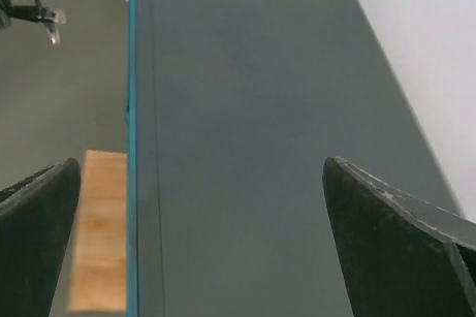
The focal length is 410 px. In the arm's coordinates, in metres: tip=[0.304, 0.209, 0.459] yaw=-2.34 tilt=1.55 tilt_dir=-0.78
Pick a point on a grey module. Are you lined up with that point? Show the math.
Grey module: at (265, 75)
Where the gripper would land if it went straight down: (126, 275)
Gap right in the picture ~ 0.109 m
Gap up in the picture ~ 0.195 m
Picture right, in the arm's axes = (cos(yaw), sin(yaw)) = (cos(-2.34), sin(-2.34)) = (-0.696, -0.718)
Picture up, in the arm's axes = (-sin(yaw), cos(yaw)) = (0.718, -0.696)
Move = gap right * picture right + gap up * picture up = 0.109 * (-0.696, -0.718) + 0.195 * (0.718, -0.696) = (0.064, -0.214) m
Target = tip + move = (0.304, 0.209) + (0.064, -0.214) = (0.368, -0.005) m
Distance to move = sqrt(0.064**2 + (-0.214)**2) = 0.223 m
Lined up (within 0.02 m)? 0.223 >= 0.02, so no
